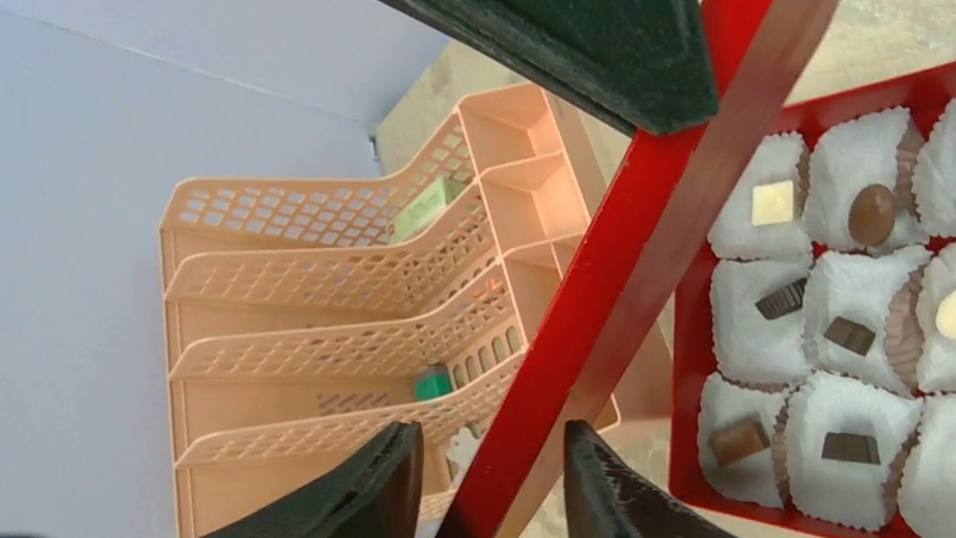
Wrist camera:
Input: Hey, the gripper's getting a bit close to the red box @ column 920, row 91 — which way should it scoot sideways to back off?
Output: left
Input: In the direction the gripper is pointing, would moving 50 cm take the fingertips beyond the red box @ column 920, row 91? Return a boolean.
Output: true
